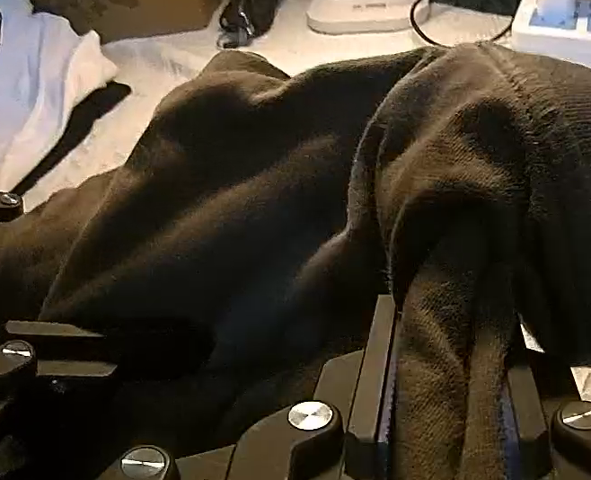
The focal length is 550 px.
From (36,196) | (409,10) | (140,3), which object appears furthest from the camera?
(140,3)

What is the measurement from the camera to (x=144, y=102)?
16.01 inches

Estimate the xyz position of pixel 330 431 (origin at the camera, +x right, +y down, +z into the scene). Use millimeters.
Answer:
(4, 28, 78)

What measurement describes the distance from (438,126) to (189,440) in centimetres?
9.9

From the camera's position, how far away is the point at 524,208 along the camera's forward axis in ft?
0.308

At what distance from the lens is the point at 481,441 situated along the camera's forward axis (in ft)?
0.262

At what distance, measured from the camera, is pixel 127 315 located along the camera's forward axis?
135mm

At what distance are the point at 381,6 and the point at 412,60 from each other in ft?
1.056

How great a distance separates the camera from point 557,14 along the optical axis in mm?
328

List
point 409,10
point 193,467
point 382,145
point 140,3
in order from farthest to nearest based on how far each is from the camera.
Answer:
point 140,3
point 409,10
point 382,145
point 193,467

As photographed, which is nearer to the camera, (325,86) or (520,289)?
(520,289)

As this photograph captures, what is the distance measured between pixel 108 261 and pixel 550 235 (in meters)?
0.106

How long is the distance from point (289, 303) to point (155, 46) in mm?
389

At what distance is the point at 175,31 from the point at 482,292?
18.11 inches

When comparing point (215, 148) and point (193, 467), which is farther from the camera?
point (215, 148)

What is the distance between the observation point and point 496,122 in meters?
0.098

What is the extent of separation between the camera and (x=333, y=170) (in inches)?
5.14

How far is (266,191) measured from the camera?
130 mm

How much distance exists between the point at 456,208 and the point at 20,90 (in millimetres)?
432

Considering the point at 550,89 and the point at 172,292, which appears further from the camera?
the point at 172,292

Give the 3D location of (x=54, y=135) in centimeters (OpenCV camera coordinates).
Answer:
(-18.2, -6.9, 37.9)

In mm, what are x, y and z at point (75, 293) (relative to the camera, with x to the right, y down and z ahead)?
(-59, 15, 139)

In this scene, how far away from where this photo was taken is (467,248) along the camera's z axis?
0.320 feet
